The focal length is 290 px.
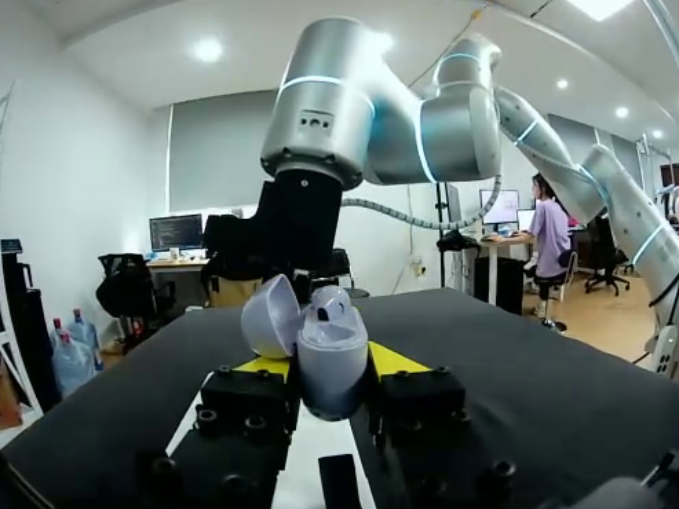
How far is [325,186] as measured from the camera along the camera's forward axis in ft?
0.752

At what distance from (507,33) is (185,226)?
332.6cm

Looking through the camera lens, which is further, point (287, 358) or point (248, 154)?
point (248, 154)

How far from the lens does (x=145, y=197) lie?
256.3cm

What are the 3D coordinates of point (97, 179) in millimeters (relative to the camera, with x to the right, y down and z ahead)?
(-2064, -600, 1768)

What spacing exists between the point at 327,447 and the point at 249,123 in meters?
3.039

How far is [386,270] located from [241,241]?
2.811 m

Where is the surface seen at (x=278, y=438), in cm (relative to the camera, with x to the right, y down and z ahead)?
(-1.6, 5.1, 6.8)

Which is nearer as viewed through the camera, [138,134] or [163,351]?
[163,351]

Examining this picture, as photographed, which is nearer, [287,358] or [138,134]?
[287,358]

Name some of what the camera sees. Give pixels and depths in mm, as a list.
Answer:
- pale lavender earbud case (331,361): 93 mm

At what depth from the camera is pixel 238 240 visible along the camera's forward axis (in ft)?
0.725

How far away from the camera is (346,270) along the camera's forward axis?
5.767 feet

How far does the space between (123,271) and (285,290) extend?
6.774 ft

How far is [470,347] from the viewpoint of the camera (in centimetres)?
36.6

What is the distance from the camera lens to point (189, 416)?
8.98 inches

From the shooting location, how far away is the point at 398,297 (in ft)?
2.236

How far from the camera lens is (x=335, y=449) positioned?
0.194 metres
